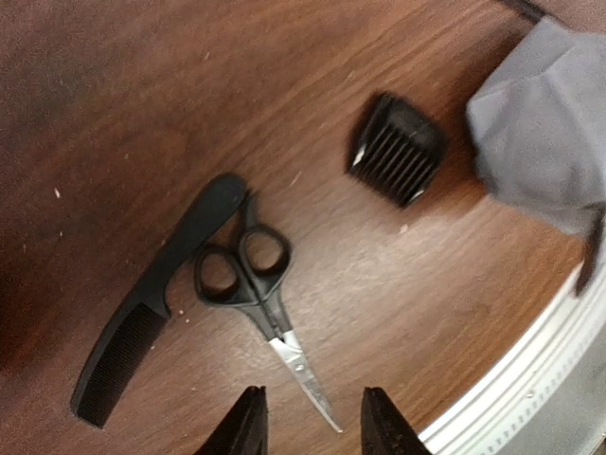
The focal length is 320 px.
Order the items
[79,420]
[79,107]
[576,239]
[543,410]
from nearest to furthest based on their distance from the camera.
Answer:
[79,107], [79,420], [576,239], [543,410]

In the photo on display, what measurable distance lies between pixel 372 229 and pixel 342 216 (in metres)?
0.020

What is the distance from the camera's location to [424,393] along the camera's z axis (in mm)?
207

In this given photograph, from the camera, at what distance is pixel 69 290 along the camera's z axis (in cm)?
13.9

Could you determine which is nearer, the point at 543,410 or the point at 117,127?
the point at 117,127

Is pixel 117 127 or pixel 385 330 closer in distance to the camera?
pixel 117 127

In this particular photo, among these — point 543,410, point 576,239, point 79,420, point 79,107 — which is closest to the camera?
point 79,107

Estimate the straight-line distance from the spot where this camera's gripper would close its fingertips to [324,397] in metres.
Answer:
0.106

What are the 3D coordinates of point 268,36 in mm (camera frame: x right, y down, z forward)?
(-23, -107, 146)

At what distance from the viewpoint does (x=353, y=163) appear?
162 mm

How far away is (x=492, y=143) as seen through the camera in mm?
151

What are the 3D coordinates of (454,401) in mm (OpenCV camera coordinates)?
(116, 133, 218)

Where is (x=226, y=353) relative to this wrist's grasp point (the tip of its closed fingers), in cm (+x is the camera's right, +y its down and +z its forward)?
(-4.9, 1.2, 7.3)

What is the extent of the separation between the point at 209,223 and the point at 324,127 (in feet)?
0.252

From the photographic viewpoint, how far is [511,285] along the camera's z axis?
21.3 cm

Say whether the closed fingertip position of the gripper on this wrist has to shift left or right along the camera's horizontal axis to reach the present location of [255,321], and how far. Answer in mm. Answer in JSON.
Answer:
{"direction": "left", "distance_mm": 32}

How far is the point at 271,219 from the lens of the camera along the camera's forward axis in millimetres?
162

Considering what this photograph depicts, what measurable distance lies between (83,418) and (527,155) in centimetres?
30.4

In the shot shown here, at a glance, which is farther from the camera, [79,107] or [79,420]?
[79,420]

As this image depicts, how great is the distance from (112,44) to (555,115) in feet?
0.757

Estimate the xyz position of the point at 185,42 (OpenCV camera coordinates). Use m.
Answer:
(-0.066, -0.102, 0.137)

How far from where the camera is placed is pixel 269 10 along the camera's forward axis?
14.4cm

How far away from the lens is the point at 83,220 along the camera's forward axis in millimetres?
137

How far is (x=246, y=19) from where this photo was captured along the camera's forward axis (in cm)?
14.2

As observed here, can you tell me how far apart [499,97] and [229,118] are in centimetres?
14.9

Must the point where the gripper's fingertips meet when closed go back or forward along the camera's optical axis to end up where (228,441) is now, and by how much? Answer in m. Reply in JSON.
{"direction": "back", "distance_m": 0.031}

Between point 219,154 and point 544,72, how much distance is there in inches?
7.08
